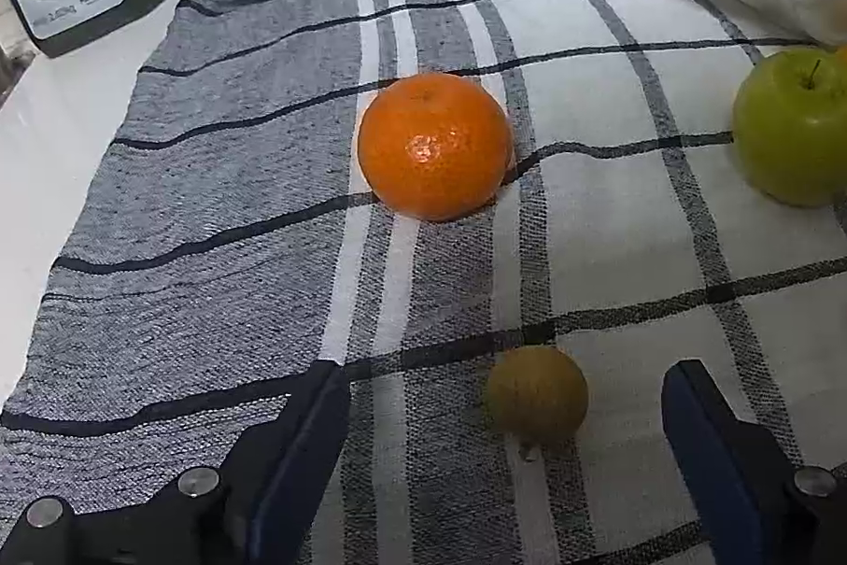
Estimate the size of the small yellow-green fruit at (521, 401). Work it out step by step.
True size ≈ 2.3 cm
Edge pixels: (485, 410), (587, 385)
Size in pixels = √((587 − 485)² + (410 − 385)²) = 105 px
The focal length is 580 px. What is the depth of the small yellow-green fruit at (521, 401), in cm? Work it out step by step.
Depth = focal length × true size / size in pixels = 580 × 2.3 / 105 = 12.7 cm
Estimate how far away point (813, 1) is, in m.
0.189
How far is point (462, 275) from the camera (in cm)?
16.1
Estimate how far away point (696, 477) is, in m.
0.089
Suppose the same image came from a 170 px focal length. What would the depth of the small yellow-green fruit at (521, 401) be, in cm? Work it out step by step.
Depth = focal length × true size / size in pixels = 170 × 2.3 / 105 = 3.7 cm
